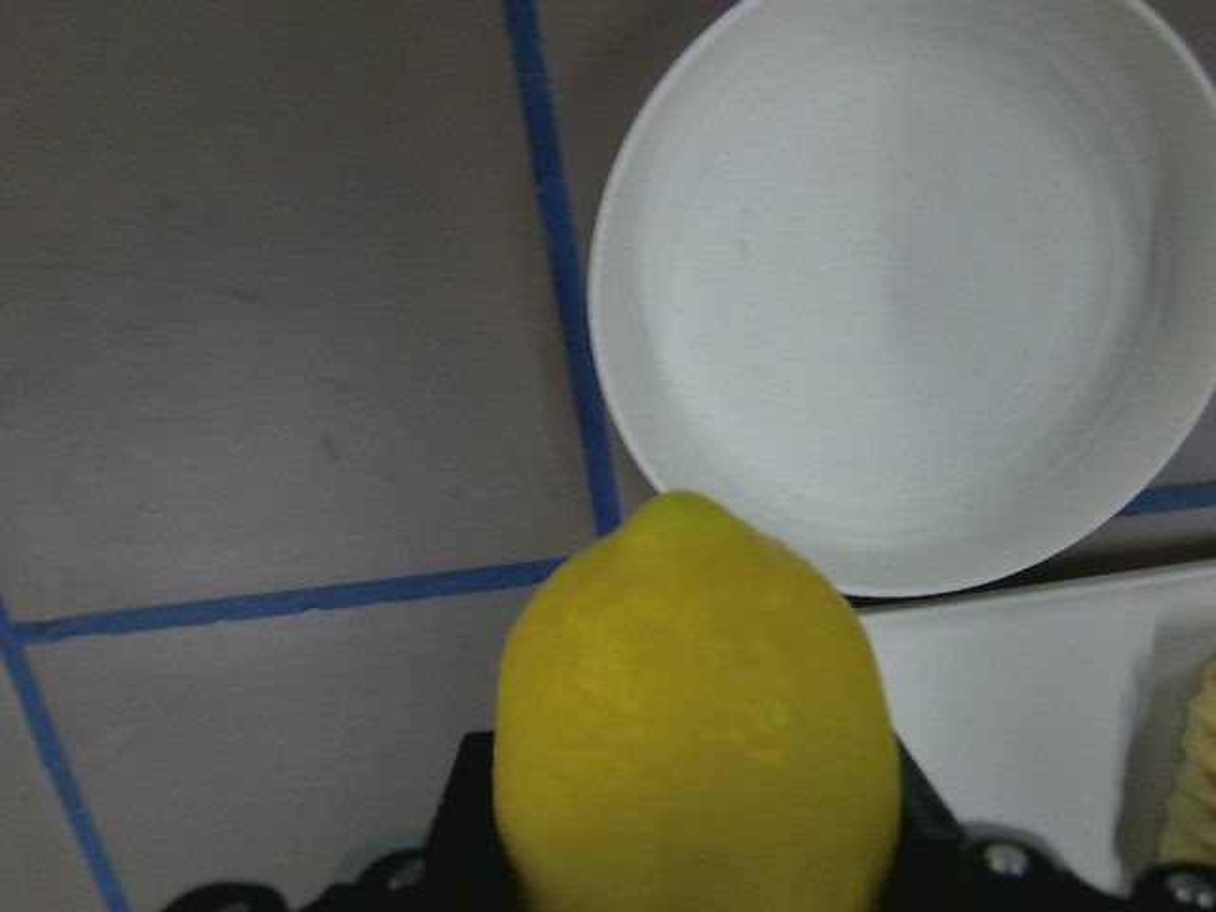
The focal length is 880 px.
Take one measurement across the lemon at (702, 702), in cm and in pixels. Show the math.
Real size ≈ 5.5 cm
Edges: (498, 702), (884, 702)
Apparent size = 884 - 498 = 386 px
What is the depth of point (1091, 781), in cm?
35.1
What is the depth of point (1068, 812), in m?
0.356
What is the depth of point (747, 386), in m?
0.298
